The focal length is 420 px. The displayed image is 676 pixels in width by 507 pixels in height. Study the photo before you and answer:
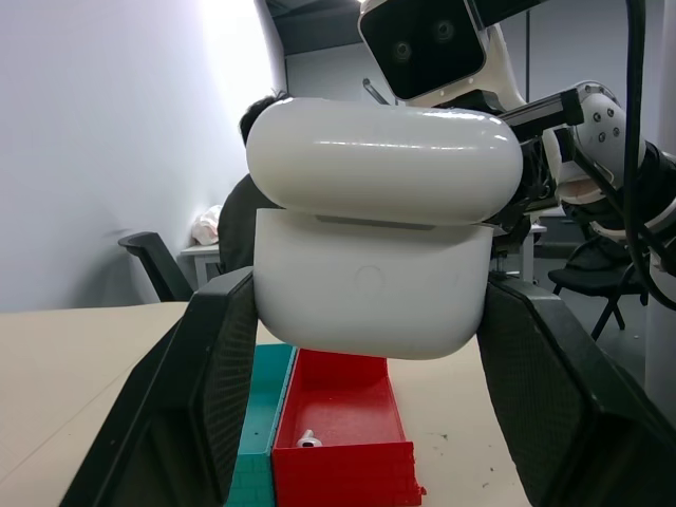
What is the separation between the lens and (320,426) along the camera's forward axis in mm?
302

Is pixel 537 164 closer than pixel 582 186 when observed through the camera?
Yes

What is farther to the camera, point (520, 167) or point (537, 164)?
point (537, 164)

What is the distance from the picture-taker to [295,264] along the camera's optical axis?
87mm

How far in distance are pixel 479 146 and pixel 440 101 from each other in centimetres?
11.0

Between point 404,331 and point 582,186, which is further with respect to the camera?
point 582,186

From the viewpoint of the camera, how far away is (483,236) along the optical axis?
0.279ft

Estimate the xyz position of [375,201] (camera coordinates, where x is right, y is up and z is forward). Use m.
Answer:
(0.007, 0.010, 0.076)

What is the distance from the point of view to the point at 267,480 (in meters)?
0.208

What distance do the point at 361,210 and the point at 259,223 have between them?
0.028 m

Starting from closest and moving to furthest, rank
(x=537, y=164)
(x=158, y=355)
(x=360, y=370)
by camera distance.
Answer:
(x=158, y=355) → (x=537, y=164) → (x=360, y=370)

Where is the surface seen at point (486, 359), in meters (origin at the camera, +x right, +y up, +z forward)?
(0.034, -0.024, 0.092)

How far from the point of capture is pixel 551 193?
17.9 centimetres

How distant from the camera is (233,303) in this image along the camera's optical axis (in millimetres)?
79

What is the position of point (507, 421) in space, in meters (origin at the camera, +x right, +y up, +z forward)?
(0.034, -0.033, 0.079)

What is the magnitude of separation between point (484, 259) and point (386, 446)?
15.3 cm

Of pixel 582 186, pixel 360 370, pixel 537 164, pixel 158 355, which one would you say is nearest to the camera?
pixel 158 355

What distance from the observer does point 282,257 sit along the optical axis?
8.8cm

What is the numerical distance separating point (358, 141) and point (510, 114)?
3.86 inches

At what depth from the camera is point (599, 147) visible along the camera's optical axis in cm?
22.8

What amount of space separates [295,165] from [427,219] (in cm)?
2.7

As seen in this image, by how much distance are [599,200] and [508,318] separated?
8.77 inches

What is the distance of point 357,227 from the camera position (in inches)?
3.34
